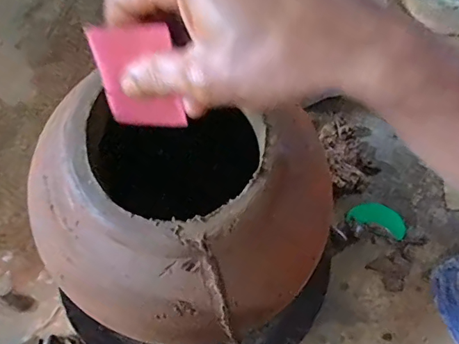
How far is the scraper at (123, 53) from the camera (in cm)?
27.6
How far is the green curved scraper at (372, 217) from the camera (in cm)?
69.3
